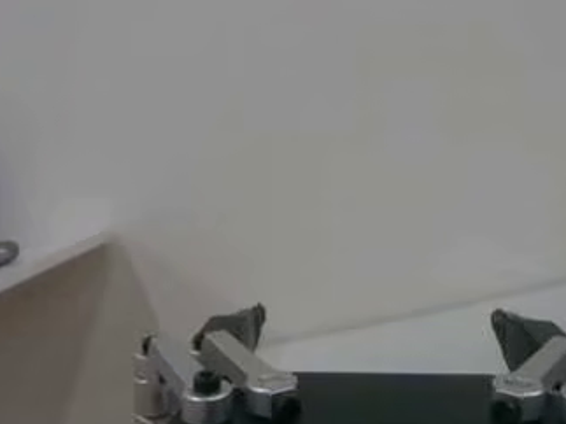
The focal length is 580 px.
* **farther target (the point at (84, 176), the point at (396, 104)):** The point at (84, 176).
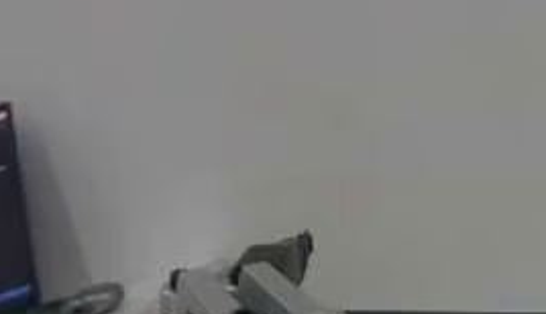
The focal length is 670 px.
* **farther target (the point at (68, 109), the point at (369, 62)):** The point at (68, 109).
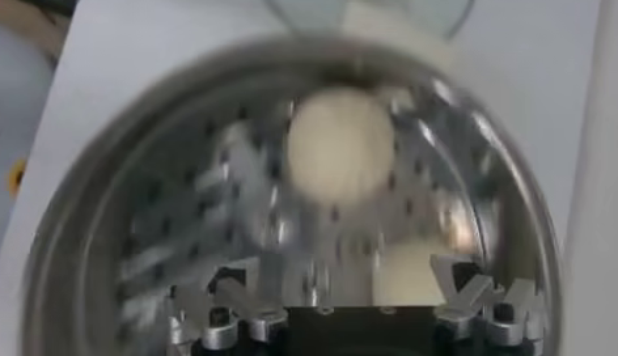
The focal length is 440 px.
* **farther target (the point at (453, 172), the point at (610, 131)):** The point at (610, 131).
